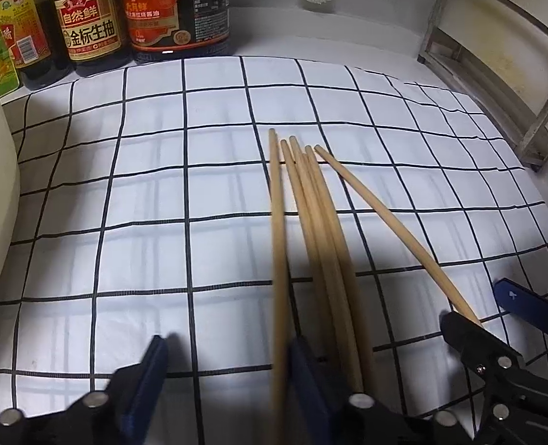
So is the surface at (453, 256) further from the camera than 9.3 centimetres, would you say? yes
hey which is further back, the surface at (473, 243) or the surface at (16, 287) surface at (473, 243)
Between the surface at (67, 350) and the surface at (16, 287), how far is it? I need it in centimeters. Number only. 5.2
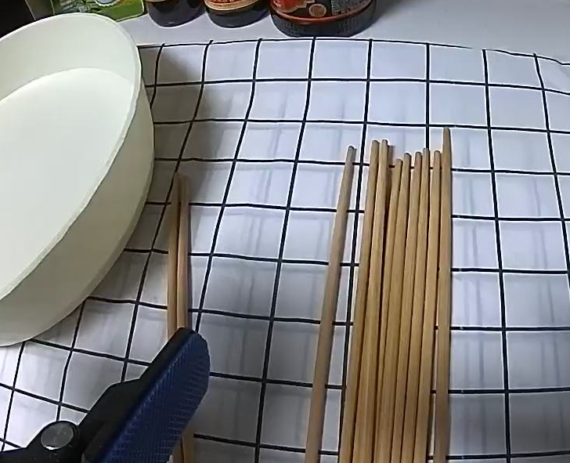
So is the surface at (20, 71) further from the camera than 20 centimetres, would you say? yes
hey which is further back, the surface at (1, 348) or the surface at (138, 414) surface at (1, 348)
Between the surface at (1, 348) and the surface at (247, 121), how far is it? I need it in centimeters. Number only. 26.4
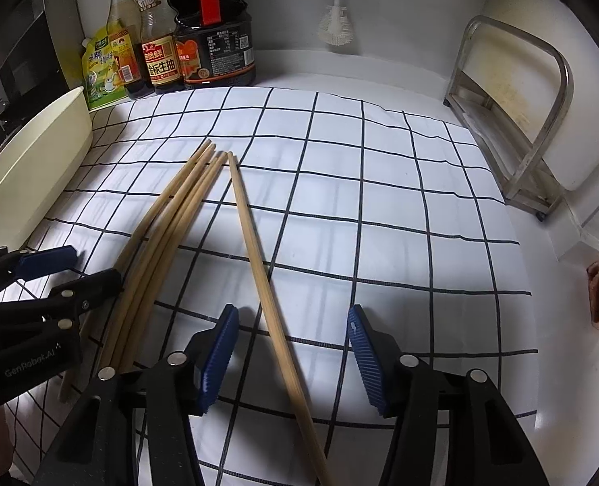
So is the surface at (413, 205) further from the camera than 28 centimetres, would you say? no
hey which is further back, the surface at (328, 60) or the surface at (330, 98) surface at (328, 60)
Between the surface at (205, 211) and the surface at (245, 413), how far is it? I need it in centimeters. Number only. 12.7
